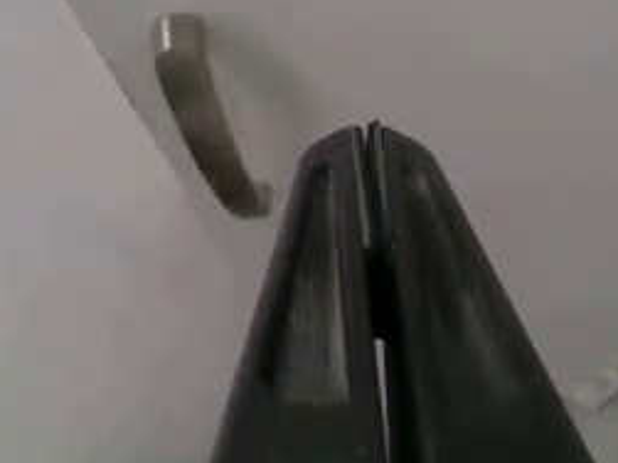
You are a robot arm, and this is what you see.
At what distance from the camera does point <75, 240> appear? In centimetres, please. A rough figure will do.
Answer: 109
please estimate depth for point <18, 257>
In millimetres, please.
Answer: 1096
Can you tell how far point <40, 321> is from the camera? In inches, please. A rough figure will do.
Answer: 42
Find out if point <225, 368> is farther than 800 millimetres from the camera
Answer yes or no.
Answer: yes
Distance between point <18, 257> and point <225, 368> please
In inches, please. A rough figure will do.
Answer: 13
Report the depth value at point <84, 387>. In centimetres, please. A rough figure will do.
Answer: 103
